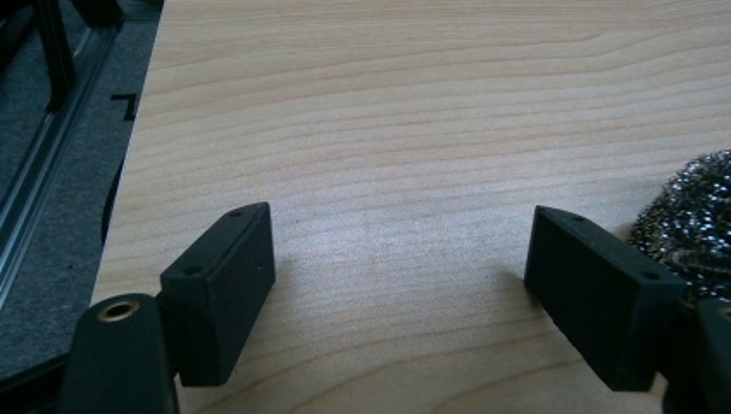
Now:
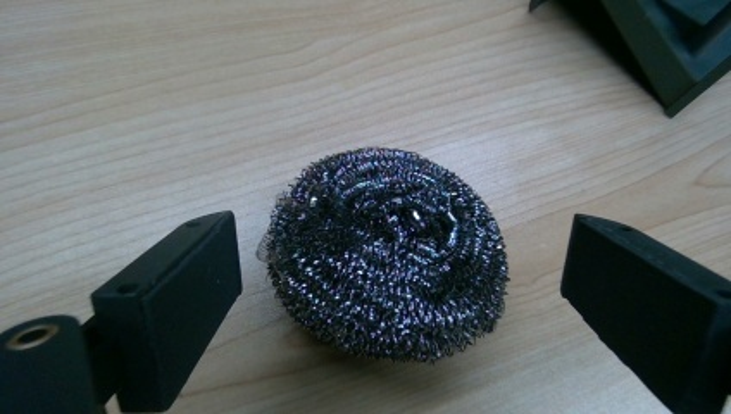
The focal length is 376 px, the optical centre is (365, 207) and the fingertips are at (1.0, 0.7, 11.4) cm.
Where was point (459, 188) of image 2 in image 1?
out of view
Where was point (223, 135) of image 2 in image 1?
[514, 117]
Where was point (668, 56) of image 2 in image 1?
out of view
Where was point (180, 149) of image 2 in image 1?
[467, 123]
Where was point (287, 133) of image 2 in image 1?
[589, 126]
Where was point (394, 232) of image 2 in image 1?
out of view
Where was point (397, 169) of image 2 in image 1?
out of view
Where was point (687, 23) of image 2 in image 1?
out of view
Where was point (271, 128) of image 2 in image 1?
[570, 118]
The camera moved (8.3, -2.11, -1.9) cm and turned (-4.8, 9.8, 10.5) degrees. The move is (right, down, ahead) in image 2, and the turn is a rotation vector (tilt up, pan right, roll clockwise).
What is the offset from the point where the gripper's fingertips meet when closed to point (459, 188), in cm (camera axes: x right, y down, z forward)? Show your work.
Match in image 1: out of view, so can't triangulate
Depth by eye ≈ 10.3 cm
Right of the camera = (x - centre x) × depth / focal length = (459 - 365) × 10.3 / 376 = 2.6 cm
Down from the camera = (y - centre y) × depth / focal length = (188 - 207) × 10.3 / 376 = -0.5 cm
Offset = (right, down, depth) - fingertips = (2.6, -0.5, 10.3) - (1.0, 0.7, 11.4) = (1.6, -1.2, -1.1) cm
Would the fingertips close on that exact spot? maybe
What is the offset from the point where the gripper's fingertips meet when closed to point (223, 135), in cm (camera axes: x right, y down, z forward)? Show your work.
Match in image 1: (514, 117)
Lens distortion: small
With the camera's turn undone = (514, 117) rotated by (4.8, -9.8, -10.5) degrees = (426, 69)
Shift in x = 426 - 223 = 203 px
Pixels from centre = 426 - 365 = 61 px
Depth = (focal length × move right - pixels from centre × move ahead) / shift = (376 × 8.3 - 61 × (-1.9)) / 203 = (3120.8 - (-115.9)) / 203 = 3236.7 / 203 = 15.9 cm
Right of the camera = (x - centre x) × depth / focal length = (223 - 365) × 15.9 / 376 = -6.0 cm
Down from the camera = (y - centre y) × depth / focal length = (135 - 207) × 15.9 / 376 = -3.0 cm
Offset = (right, down, depth) - fingertips = (-6.0, -3.0, 15.9) - (1.0, 0.7, 11.4) = (-7.0, -3.7, 4.5) cm
Would the fingertips close on that exact spot? no
